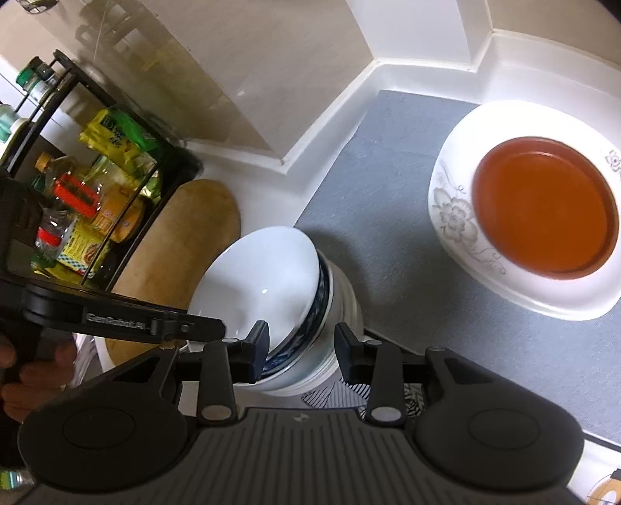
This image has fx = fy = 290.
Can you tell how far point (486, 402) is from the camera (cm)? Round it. 5 cm, roughly.
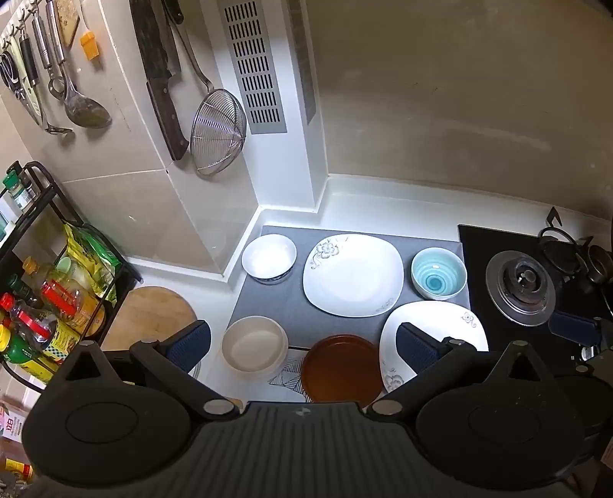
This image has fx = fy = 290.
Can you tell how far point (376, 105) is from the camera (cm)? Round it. 59 cm, roughly.
